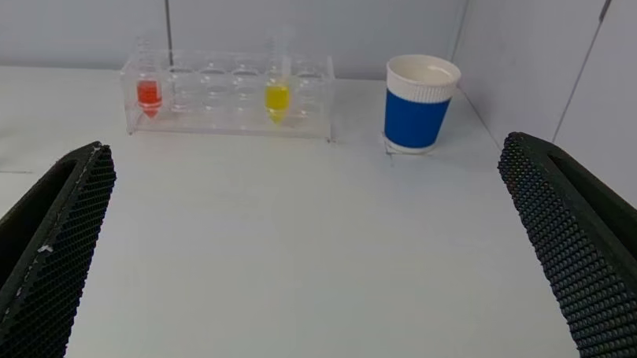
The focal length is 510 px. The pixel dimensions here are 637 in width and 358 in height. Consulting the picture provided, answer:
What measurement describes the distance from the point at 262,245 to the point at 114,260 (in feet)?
0.412

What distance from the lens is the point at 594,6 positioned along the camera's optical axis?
0.448 m

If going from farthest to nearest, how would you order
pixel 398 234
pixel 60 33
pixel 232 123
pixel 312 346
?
1. pixel 60 33
2. pixel 232 123
3. pixel 398 234
4. pixel 312 346

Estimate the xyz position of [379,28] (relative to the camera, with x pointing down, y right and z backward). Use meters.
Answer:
(-0.209, 0.084, -0.723)

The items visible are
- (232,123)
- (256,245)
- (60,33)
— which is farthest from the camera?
(60,33)

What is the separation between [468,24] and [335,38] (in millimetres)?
179

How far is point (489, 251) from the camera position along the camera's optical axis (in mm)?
468

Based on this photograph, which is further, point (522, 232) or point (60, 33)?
point (60, 33)

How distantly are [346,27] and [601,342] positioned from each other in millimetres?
670

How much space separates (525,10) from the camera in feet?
1.840

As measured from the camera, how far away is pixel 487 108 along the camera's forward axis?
0.652 meters

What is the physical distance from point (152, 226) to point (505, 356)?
30.3cm

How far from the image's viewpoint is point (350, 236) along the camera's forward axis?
46.6 centimetres

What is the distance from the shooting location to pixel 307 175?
53.8 centimetres

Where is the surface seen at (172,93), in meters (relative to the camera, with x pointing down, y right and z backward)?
(-0.101, -0.172, -0.591)

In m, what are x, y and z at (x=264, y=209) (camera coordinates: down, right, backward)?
(0.029, -0.052, -0.486)

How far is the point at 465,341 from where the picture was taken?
0.385 metres

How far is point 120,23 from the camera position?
0.689 metres

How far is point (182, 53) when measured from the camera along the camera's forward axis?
0.723m

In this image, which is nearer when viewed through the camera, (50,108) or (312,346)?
(312,346)

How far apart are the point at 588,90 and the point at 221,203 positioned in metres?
0.335

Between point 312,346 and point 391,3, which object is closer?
point 312,346

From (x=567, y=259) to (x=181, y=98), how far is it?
1.821ft
